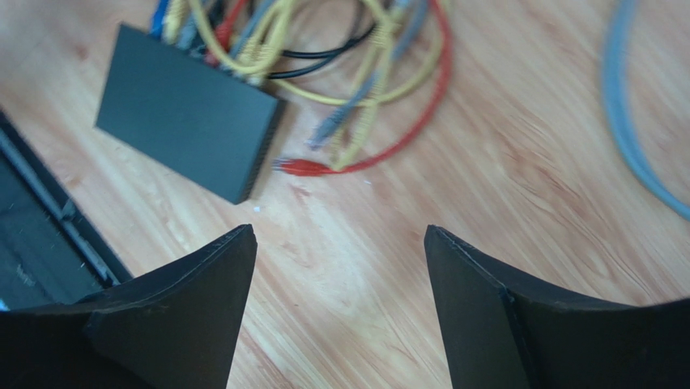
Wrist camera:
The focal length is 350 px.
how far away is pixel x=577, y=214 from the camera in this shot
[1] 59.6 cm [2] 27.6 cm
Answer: [2]
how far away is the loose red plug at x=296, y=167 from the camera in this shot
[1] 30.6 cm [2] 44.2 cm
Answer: [1]
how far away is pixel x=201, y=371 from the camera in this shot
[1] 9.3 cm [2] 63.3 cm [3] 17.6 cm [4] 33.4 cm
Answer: [1]
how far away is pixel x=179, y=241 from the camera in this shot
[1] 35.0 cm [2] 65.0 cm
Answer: [1]
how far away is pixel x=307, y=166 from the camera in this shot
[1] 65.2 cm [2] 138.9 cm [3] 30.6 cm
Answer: [3]
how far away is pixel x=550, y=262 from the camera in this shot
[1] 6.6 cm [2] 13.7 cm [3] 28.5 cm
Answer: [3]
